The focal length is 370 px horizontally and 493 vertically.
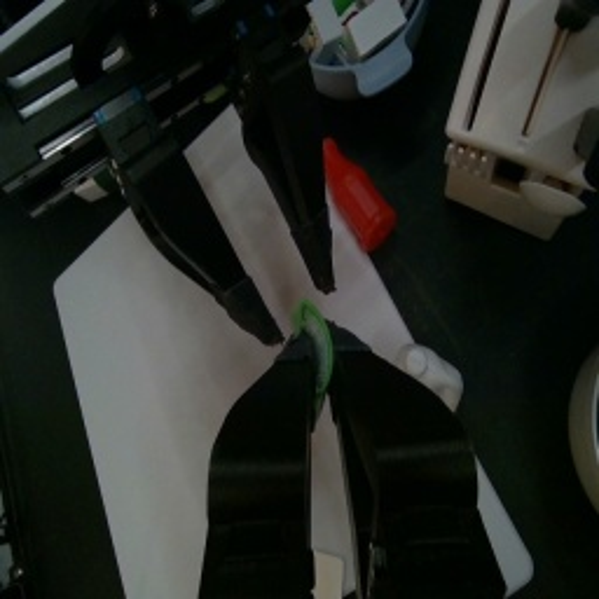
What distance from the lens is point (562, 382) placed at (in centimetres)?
25.7

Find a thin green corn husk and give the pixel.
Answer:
(321,349)

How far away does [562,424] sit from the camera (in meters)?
0.252

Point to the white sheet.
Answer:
(139, 352)

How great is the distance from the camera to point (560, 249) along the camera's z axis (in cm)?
27.4

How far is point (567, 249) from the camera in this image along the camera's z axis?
273 mm

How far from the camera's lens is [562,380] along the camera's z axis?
25.7 centimetres
